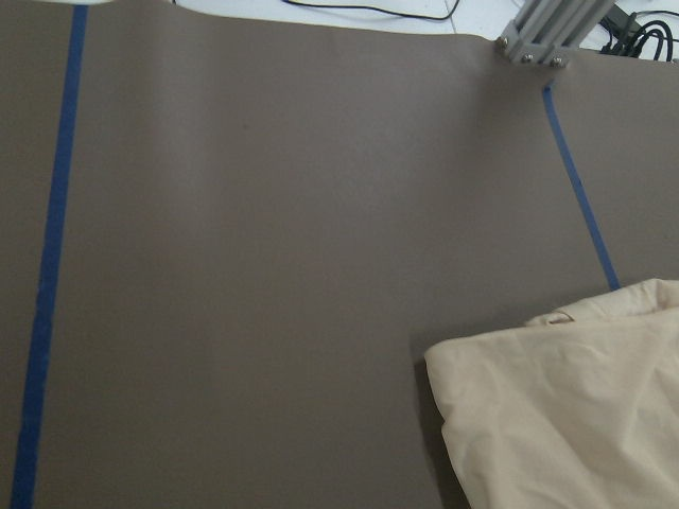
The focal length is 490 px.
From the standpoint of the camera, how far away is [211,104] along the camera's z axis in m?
0.367

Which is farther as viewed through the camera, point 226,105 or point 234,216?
point 226,105

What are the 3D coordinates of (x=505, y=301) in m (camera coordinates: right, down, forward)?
(0.120, 0.032, 0.357)

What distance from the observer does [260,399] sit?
28.6cm

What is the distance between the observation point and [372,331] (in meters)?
0.321

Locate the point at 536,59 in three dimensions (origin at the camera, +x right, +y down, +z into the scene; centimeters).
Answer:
(18.4, -18.6, 46.3)

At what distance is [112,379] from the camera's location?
273mm

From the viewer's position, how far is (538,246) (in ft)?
1.257

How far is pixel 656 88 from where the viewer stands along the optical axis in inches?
19.94

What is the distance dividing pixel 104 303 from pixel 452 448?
22.4 cm

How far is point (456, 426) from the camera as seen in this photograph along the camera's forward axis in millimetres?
305

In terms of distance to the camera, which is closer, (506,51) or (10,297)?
(10,297)

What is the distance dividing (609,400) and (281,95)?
319 mm

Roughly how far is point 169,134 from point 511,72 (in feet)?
1.037

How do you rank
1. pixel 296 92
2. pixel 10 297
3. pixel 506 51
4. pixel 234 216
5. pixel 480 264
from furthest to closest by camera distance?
pixel 506 51
pixel 296 92
pixel 480 264
pixel 234 216
pixel 10 297

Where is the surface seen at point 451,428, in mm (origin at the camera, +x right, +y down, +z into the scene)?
(68, 105, 303)

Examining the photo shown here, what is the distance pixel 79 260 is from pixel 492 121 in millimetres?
340

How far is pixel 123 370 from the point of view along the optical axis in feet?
0.905

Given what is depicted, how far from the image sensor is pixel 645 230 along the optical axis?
0.418 metres

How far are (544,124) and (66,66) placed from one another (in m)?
0.391

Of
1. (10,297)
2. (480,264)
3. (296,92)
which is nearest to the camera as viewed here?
(10,297)

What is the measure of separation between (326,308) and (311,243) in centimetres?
4.7

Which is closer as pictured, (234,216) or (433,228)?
(234,216)
